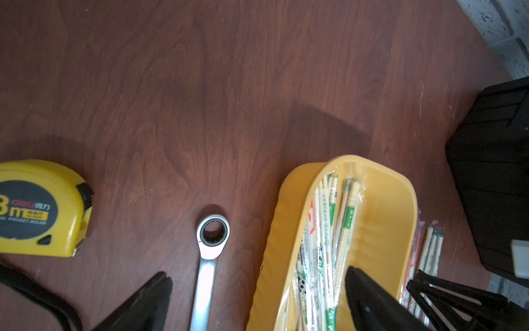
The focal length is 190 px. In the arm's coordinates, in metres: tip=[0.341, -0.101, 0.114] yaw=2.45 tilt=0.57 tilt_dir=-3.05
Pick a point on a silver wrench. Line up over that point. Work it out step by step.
Silver wrench: pixel (210, 245)
Spot straight below the gripper: (222, 217)
Offset right in the image ~ -0.013 m
Offset up in the image ~ -0.024 m
Image right, in the arm's axes = (cos(yaw), sin(yaw)) = (cos(2.45), sin(2.45)) = (-0.770, 0.638)
Image up, in the arm's axes = (-sin(yaw), cos(yaw)) = (-0.638, -0.770)
Move = offset right * image right + offset up * image up = -0.013 * (-0.770, 0.638) + (-0.024) * (-0.638, -0.770) = (0.025, 0.010) m
Goal = tip + move = (0.341, -0.101) + (0.025, 0.010) = (0.366, -0.091) m
Length of the move = sqrt(0.025**2 + 0.010**2) = 0.027 m
Lined up to begin with (within 0.02 m)? 0.027 >= 0.02, so no
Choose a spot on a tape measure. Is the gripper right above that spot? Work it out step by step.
Tape measure: pixel (46, 194)
Spot straight below the gripper: (222, 217)
Offset right in the image ~ -0.112 m
Offset up in the image ~ 0.033 m
Image right, in the arm's axes = (cos(yaw), sin(yaw)) = (cos(2.45), sin(2.45)) = (-0.770, 0.638)
Image up, in the arm's axes = (-sin(yaw), cos(yaw)) = (-0.638, -0.770)
Move = offset right * image right + offset up * image up = -0.112 * (-0.770, 0.638) + 0.033 * (-0.638, -0.770) = (0.065, -0.097) m
Goal = tip + move = (0.341, -0.101) + (0.065, -0.097) = (0.406, -0.198) m
Length of the move = sqrt(0.065**2 + (-0.097)**2) = 0.117 m
Lined up (within 0.02 m)? 0.117 >= 0.02, so no
